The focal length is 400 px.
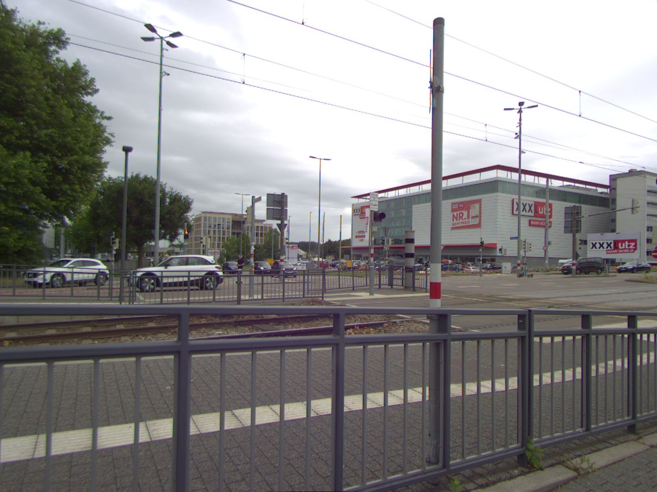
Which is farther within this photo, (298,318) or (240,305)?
(240,305)

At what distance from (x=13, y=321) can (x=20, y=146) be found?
2340cm

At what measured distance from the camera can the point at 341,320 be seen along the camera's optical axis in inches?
378

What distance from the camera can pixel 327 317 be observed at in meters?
9.90

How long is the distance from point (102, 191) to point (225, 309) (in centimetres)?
4156

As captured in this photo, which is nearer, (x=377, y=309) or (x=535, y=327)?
(x=535, y=327)

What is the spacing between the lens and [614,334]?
24.5 ft

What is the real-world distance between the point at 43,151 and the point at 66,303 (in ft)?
67.5

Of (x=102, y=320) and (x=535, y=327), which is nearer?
(x=535, y=327)

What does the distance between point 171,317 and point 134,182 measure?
38701mm

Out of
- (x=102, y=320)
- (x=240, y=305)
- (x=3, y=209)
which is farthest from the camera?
(x=3, y=209)

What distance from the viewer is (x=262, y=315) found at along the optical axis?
10274 mm

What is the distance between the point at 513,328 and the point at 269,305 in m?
5.96

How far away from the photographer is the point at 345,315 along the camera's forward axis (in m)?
9.90

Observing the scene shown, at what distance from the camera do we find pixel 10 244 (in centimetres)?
2489

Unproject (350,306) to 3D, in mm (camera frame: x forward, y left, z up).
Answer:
(11079, -579, -1598)

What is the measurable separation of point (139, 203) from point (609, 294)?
138 ft

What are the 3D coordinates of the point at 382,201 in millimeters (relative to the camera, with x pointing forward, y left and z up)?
(15130, -2014, 1572)

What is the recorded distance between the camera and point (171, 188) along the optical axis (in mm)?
46782

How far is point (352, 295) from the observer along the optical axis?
13.6m

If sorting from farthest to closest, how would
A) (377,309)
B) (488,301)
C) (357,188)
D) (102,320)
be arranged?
1. (357,188)
2. (488,301)
3. (377,309)
4. (102,320)

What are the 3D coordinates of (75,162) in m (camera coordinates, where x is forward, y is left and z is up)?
(25.49, 16.19, 5.11)

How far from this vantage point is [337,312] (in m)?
9.99
